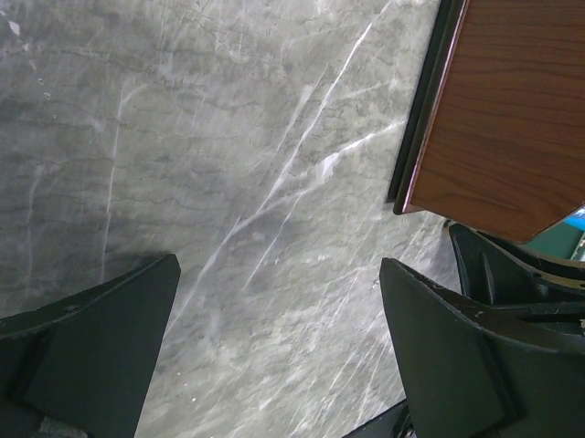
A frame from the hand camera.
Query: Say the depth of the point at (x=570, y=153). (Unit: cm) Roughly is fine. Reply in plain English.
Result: Estimated at 17 cm.
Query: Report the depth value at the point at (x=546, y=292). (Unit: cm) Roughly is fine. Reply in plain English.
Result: Maybe 29 cm.
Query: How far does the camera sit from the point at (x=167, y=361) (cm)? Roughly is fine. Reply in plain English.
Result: 17 cm from the camera.
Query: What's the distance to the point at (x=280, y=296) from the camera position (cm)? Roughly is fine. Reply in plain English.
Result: The depth is 21 cm.
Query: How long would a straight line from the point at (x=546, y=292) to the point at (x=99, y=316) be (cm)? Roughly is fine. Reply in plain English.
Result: That's roughly 33 cm.
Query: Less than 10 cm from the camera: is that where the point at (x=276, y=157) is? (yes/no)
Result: No.
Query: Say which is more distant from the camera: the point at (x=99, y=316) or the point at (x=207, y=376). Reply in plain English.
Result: The point at (x=207, y=376), it's more distant.
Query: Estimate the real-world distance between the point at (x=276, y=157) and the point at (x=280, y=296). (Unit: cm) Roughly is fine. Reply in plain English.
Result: Straight line: 9 cm.
